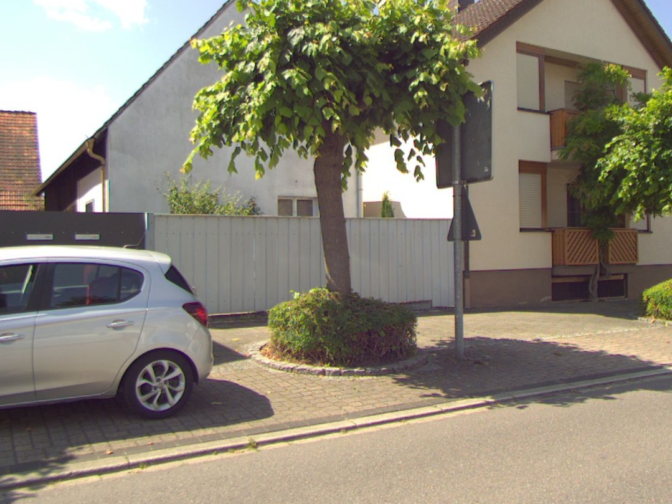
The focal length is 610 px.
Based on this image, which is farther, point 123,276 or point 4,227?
point 4,227

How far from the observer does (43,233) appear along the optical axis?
9.53 metres

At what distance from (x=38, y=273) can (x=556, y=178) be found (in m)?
15.0

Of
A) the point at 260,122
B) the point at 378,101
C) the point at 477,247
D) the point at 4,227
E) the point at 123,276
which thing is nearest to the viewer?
the point at 123,276

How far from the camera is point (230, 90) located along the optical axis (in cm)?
733

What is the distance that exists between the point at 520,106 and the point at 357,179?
430cm

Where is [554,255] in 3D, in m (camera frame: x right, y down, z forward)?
(5.36, 0.07, 15.14)

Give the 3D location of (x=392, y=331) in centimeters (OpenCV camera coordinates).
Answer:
(72, 99, 797)

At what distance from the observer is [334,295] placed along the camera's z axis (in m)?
8.05

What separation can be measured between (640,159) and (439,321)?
5253 mm

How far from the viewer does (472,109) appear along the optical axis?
26.9ft

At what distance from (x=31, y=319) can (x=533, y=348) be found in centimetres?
651

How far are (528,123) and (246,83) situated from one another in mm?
9707

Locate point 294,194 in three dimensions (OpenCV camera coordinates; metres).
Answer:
(-1.01, -1.35, 14.96)

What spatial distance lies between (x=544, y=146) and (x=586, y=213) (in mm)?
1917

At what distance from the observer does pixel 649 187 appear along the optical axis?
42.9ft

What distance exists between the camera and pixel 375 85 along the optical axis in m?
7.30

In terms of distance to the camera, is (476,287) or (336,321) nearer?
(336,321)

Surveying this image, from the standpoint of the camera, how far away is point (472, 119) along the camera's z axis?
27.0ft

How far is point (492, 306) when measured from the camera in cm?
1312

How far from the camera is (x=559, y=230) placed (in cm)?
1501

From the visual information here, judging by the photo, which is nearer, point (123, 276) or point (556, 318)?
point (123, 276)

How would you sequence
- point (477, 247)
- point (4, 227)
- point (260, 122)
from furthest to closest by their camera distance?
point (477, 247)
point (4, 227)
point (260, 122)
